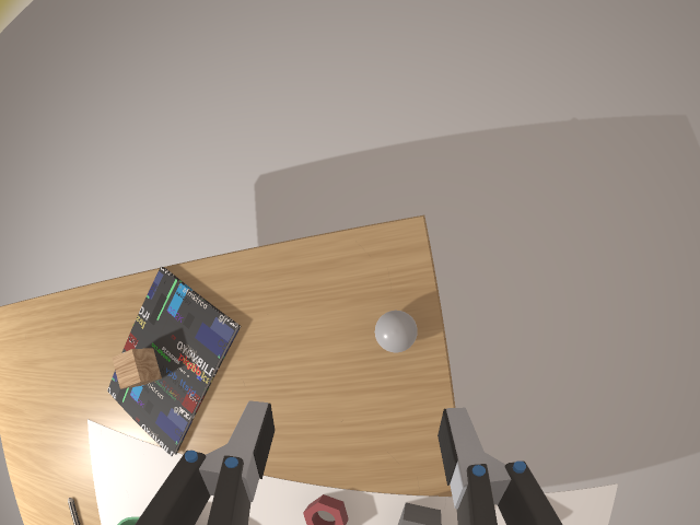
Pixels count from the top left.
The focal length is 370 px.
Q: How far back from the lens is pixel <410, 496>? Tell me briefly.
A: It's roughly 31.0cm from the lens.
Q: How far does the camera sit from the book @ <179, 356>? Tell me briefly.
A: Approximately 37.4cm.
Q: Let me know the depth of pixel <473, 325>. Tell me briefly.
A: Around 102.6cm.
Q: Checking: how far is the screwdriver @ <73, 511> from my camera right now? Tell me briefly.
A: Approximately 37.9cm.
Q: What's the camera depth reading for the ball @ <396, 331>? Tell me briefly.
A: About 30.5cm.
